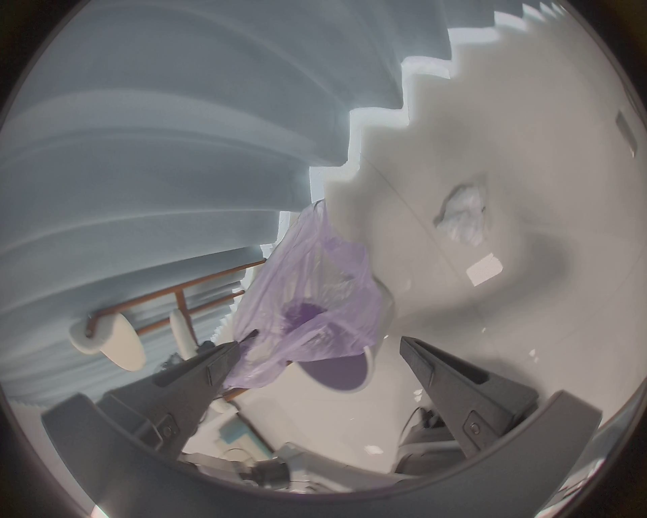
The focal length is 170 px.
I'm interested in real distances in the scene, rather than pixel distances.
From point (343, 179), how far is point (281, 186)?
0.602 ft

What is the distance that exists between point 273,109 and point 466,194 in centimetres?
38.9

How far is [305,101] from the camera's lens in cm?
26.0

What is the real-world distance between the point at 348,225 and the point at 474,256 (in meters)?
0.34

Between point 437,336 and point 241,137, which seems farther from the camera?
point 437,336

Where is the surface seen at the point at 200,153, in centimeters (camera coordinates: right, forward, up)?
(-22.9, 25.4, 19.5)

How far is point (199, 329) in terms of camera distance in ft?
3.19

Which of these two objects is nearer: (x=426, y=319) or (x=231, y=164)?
(x=231, y=164)

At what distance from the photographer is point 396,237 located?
16.92 inches

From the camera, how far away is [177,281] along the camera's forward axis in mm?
469

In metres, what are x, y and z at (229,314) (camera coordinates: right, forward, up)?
(-0.643, 1.078, -0.376)

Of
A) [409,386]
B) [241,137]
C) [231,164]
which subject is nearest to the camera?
[241,137]

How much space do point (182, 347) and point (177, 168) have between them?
0.47 m

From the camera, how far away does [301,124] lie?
26.7 cm

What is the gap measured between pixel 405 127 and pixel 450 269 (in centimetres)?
36.4

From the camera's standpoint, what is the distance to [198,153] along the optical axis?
250 mm

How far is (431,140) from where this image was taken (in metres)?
0.32

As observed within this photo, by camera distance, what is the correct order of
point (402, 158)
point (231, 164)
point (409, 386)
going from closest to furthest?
point (231, 164), point (402, 158), point (409, 386)

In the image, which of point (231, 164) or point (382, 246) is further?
point (382, 246)

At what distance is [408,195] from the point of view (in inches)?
15.31

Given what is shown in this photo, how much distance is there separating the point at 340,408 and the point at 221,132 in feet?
3.53

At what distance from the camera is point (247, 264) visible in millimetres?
694

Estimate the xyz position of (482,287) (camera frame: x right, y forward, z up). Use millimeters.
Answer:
(369, 317, -67)
